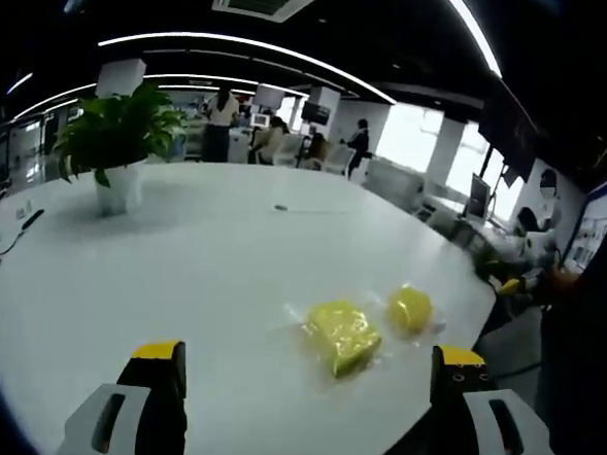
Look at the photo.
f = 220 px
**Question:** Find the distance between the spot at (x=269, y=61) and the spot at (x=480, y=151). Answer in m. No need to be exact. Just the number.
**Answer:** 5.27

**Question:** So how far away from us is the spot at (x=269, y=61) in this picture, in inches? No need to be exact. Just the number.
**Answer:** 162

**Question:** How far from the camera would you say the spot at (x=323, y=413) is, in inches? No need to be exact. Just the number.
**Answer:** 7

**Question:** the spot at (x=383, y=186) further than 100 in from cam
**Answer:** no

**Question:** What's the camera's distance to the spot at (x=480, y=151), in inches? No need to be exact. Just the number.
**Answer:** 133

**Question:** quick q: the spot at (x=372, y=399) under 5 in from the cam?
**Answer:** no

